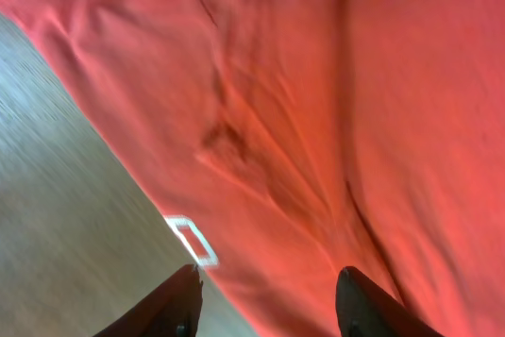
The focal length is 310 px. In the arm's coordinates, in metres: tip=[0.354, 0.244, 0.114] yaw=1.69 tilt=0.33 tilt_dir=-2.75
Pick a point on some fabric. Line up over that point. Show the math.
Fabric: at (345, 127)
Going straight down, the gripper lands at: (284, 200)
Gap right in the image: about 0.039 m
Gap up in the image: about 0.049 m
Image right, in the arm's axes = (cos(yaw), sin(yaw)) = (cos(1.69), sin(1.69)) = (-0.119, 0.993)
Image up, in the arm's axes = (-sin(yaw), cos(yaw)) = (-0.993, -0.119)
Move = gap right * image right + gap up * image up = 0.039 * (-0.119, 0.993) + 0.049 * (-0.993, -0.119) = (-0.053, 0.033) m
New position = tip + move = (0.354, 0.244) + (-0.053, 0.033) = (0.301, 0.277) m
Distance to move = sqrt((-0.053)^2 + 0.033^2) = 0.062 m
Lined up to begin with (within 0.02 m)? 0.062 >= 0.02, so no
